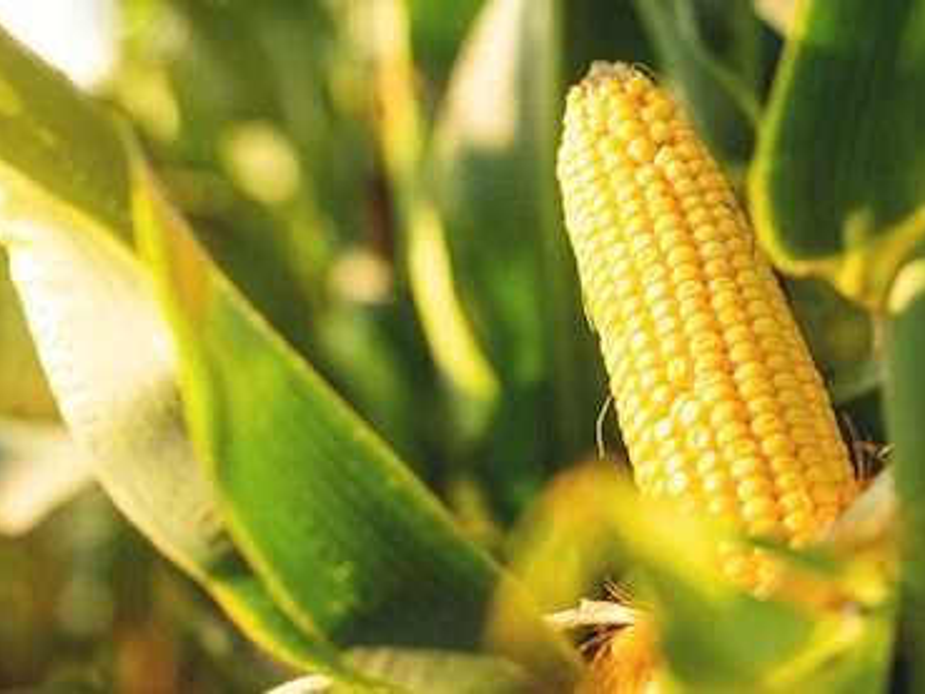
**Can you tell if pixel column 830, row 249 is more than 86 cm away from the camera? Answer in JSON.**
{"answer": false}

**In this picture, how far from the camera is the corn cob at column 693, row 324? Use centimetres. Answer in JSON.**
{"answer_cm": 69.0}

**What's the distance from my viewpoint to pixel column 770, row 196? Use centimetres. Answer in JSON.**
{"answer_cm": 64.1}

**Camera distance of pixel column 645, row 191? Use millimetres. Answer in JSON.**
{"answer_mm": 711}

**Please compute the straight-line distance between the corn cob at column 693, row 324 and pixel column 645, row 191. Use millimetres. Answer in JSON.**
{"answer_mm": 43}

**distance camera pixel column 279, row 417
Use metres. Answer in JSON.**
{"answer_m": 0.669}

